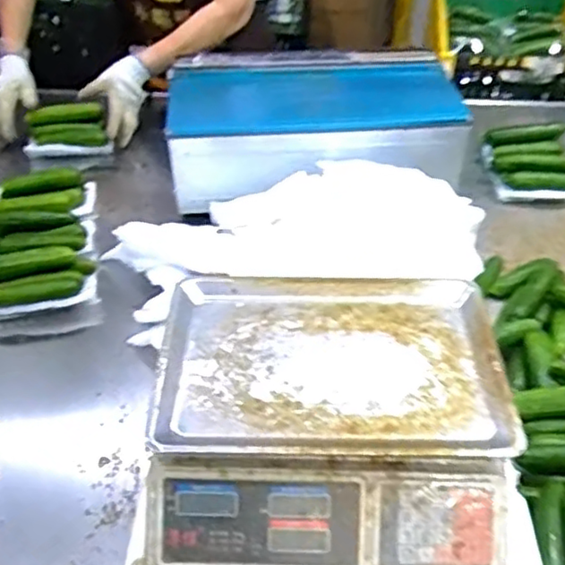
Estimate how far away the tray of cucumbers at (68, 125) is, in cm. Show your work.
Edge pixels: (23, 149), (113, 146)
Actual size ≈ 17.3 cm
Apparent size = sqrt((113 - 23)^2 + (149 - 146)^2) = 90 px
Focal length ≈ 650 px
Depth = focal length * actual size / apparent size = 650 * 17.3 / 90 = 124.9 cm
